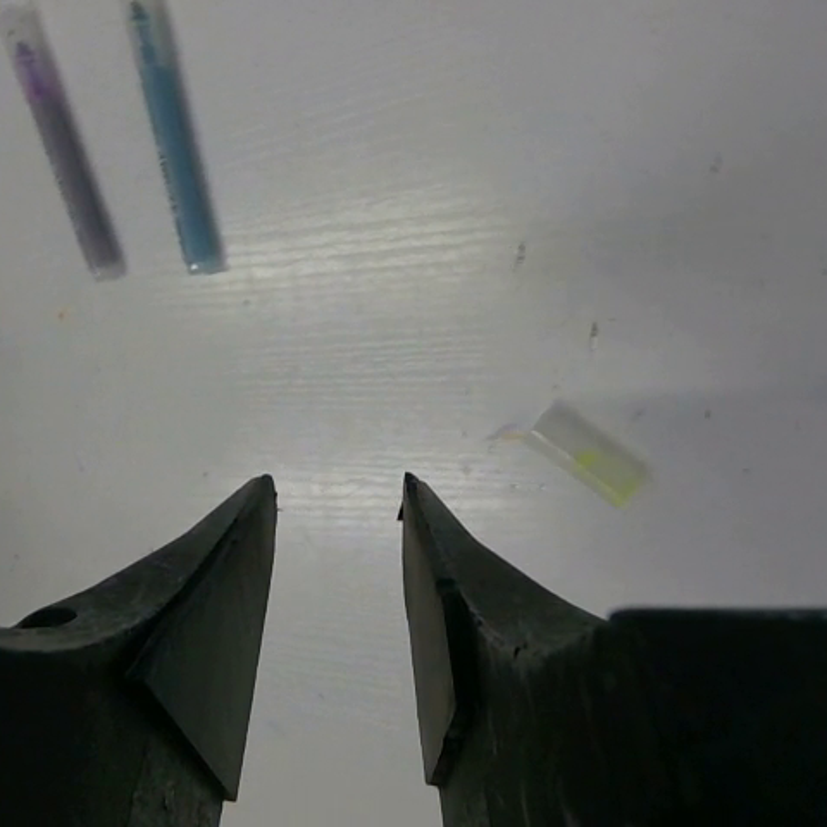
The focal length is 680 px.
how far left or right do the fingers have to go to be in line with the blue pen at pixel [167, 87]
Answer in cm.
7 centimetres to the left.
Should the hand be moved left or right to match up with the grey-purple pen at pixel [38, 68]?
Left.
Robot self-check: advance 8 centimetres in gripper direction; still short of the blue pen at pixel [167, 87]?
Yes.
how far away is the grey-purple pen at pixel [38, 68] from the camera in this shot
Answer in cm.
29 centimetres.
